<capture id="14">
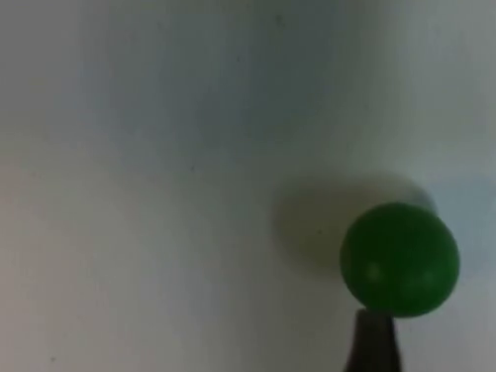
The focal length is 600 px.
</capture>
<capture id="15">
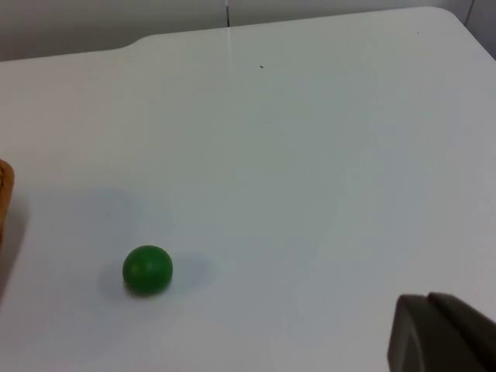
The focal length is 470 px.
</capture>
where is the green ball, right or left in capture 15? Left.
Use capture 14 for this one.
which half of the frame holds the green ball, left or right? Right.
